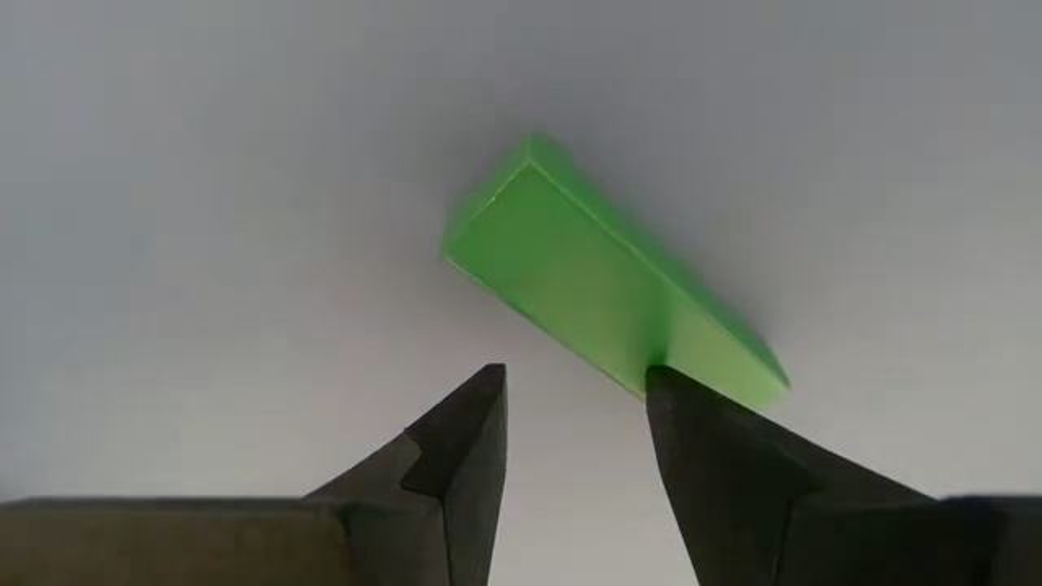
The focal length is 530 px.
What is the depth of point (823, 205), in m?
0.108
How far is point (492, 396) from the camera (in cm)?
8.9
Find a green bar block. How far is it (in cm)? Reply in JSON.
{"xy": [541, 241], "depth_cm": 9.3}
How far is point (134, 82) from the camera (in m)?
0.091
